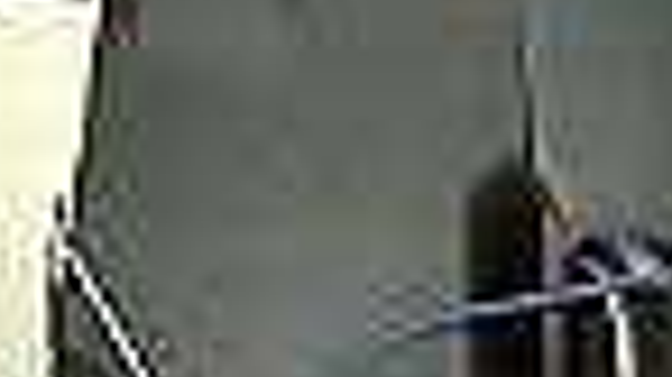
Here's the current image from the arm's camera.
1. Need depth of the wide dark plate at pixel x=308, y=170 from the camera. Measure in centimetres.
About 43.3 centimeters.
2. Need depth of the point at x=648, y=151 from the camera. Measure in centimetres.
About 48.7 centimeters.
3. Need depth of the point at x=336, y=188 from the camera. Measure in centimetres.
About 43.0 centimeters.
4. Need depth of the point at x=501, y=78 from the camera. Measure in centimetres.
About 45.2 centimeters.
